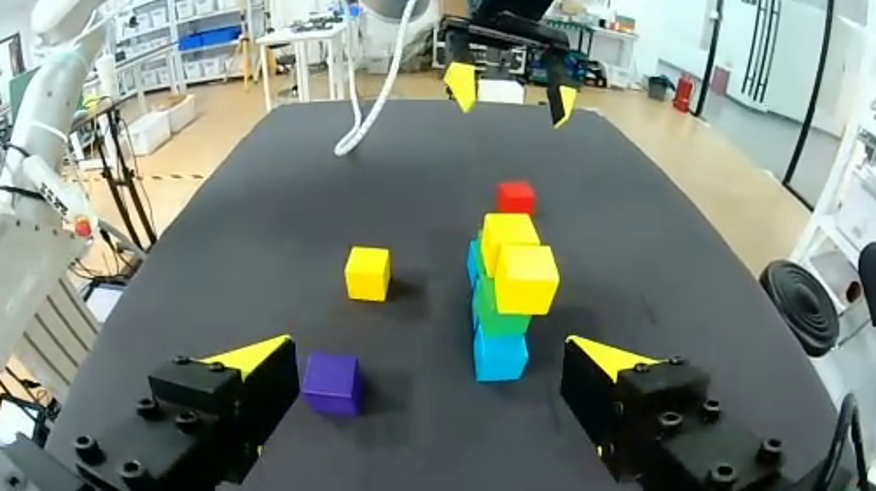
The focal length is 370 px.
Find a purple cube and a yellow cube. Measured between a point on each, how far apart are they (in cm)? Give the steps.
Purple cube: at (333, 378), depth ≈ 19.5 cm
Yellow cube: at (368, 264), depth ≈ 27.9 cm
Offset in the image plane ≈ 5.7 cm
Depth offset = 27.9 − 19.5 = 8.4 cm
Total distance = √(offset in the image plane² + depth offset²) = √(5.7² + 8.4²) = 10.2 cm
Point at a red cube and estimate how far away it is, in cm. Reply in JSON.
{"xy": [514, 194], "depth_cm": 37.8}
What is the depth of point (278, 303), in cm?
27.6
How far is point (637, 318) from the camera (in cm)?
27.6
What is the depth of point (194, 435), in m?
0.051
